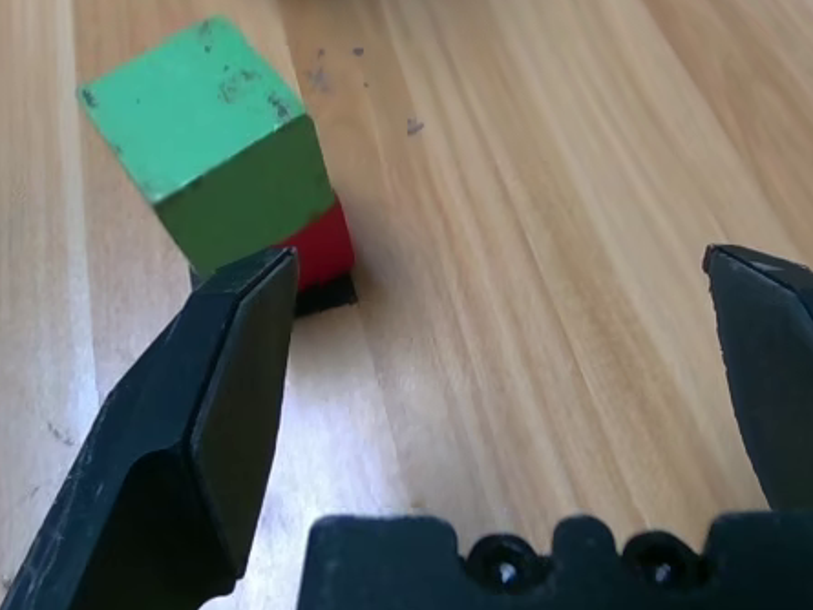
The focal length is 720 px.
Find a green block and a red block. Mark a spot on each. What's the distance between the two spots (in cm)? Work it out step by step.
Green block: pixel (209, 136), depth: about 15.5 cm
Red block: pixel (322, 245), depth: about 20.2 cm
Offset in the image plane: about 3.0 cm
Depth offset = 20.2 - 15.5 = 4.7 cm
Distance = sqrt(offset in the image plane^2 + depth offset^2) = sqrt(3.0^2 + 4.7^2) = 5.6 cm
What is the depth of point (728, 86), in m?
0.260
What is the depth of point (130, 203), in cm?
23.5
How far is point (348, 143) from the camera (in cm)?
24.8
